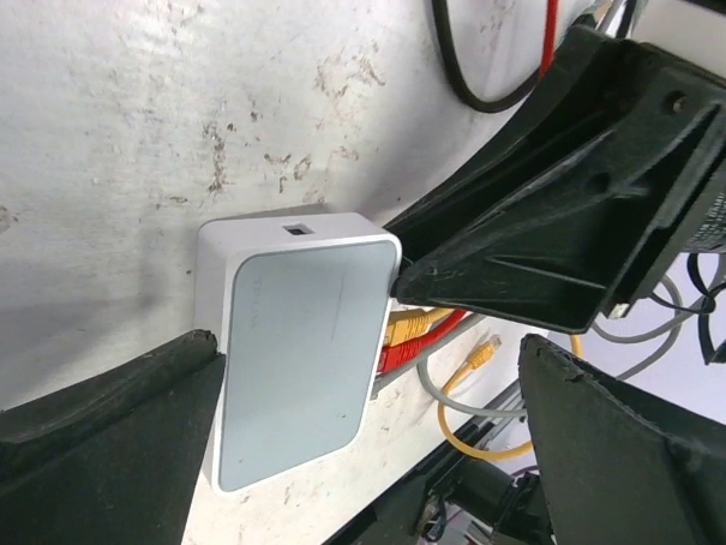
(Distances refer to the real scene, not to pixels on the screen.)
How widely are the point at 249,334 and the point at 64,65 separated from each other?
3.45 inches

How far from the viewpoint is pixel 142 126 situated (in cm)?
13.8

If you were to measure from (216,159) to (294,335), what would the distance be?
6.3cm

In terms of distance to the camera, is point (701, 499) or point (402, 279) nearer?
point (701, 499)

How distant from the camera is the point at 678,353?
72.6 cm

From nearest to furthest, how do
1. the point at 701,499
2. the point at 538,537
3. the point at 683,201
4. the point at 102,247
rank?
1. the point at 701,499
2. the point at 102,247
3. the point at 683,201
4. the point at 538,537

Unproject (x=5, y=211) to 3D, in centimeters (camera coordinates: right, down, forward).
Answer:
(-8.1, -1.4, 12.0)

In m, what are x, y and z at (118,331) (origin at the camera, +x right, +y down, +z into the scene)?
(-0.072, 0.018, 0.156)

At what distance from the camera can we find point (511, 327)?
0.56 meters

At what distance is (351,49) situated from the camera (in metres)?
0.19

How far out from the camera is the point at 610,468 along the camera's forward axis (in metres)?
0.08

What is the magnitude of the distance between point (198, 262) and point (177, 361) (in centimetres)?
5.3

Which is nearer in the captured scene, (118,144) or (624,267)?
(118,144)

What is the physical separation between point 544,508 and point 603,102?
47.3 centimetres

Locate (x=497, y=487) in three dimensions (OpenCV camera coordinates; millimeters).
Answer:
(151, 241, 569)

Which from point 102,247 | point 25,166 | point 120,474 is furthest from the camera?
point 102,247

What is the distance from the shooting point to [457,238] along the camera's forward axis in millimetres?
194

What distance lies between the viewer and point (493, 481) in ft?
1.88

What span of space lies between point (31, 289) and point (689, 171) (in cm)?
20.0

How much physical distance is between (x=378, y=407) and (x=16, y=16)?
28.7 cm

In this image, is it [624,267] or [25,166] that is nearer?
[25,166]

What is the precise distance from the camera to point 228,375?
170mm

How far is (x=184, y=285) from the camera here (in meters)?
0.17
